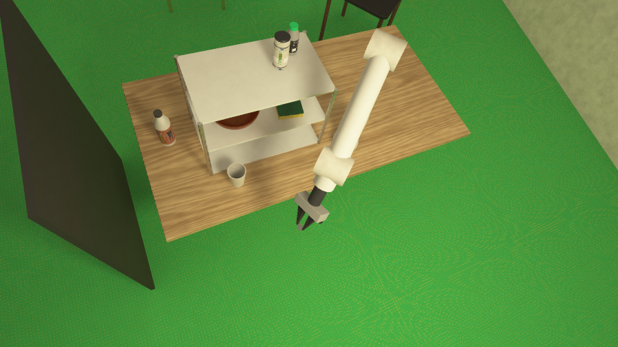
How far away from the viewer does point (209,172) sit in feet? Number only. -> 5
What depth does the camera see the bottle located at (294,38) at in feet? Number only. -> 4
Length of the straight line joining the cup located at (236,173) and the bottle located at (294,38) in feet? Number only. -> 2
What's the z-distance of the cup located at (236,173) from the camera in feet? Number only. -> 5
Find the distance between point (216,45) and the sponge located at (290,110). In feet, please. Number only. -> 5
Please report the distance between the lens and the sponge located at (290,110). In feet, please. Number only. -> 4
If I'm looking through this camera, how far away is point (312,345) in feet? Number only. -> 6
